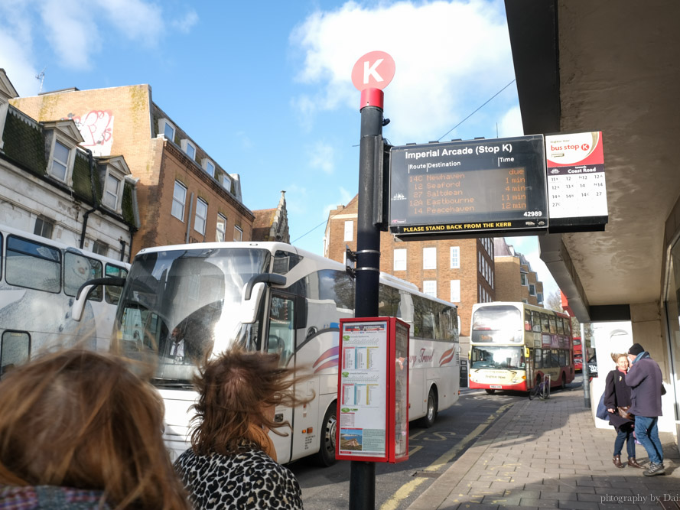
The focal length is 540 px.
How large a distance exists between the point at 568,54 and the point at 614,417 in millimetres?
6169

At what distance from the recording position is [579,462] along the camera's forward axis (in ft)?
27.5

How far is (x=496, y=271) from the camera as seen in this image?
66.6 m

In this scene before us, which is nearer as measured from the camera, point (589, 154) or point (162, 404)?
point (162, 404)

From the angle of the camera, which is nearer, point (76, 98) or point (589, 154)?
point (589, 154)

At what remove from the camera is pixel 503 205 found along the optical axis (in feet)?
15.6

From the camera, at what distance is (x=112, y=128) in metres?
26.8

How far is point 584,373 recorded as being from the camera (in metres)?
18.4

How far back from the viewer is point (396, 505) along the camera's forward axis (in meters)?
6.42

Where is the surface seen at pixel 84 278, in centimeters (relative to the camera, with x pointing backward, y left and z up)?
(-1213, 569, -53)

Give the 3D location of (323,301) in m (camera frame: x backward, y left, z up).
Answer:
(-8.92, 0.28, -0.77)

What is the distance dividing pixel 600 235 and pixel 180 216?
21.5m

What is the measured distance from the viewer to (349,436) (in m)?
4.66

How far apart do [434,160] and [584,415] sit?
1356cm

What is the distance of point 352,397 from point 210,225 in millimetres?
25505

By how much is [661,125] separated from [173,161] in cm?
2400

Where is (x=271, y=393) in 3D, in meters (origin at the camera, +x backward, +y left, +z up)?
(-2.36, 0.30, -0.60)

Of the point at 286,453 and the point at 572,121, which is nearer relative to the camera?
the point at 572,121

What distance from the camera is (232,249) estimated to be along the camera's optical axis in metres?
7.72

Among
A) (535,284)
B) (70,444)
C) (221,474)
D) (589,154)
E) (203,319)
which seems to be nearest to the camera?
(70,444)

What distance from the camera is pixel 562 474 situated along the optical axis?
753 centimetres

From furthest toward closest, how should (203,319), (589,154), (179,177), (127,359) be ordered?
(179,177), (203,319), (589,154), (127,359)

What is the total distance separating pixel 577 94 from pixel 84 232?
20.4 meters
